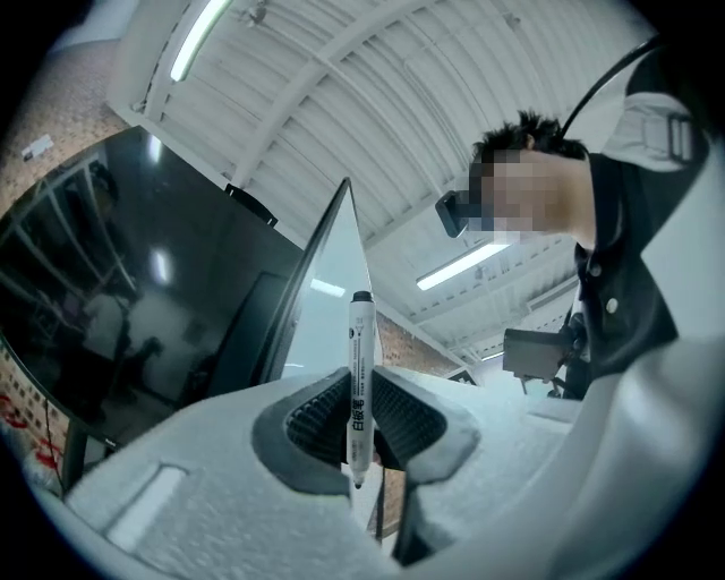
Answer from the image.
Query: I want to know how far the marker at (359,375) is from the camera.
Result: 0.10 metres
Query: Is pixel (410,241) nearer to the point the photo was taken from than pixel (467,331)?
Result: yes
Query: Depth estimate for pixel (460,266), please.
Result: 1.64 metres
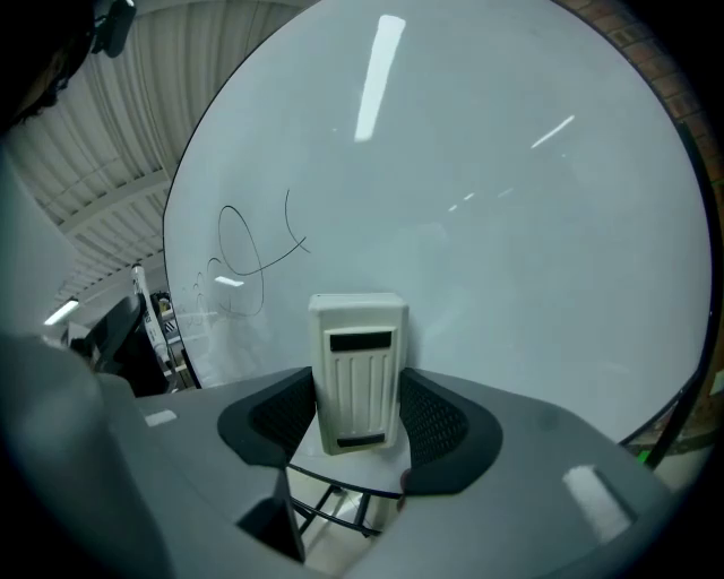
Query: I want to know how far the eraser at (358,368) is from the camera.
Result: 0.09 metres
Query: Depth estimate for pixel (356,429), please.
Result: 0.10 metres
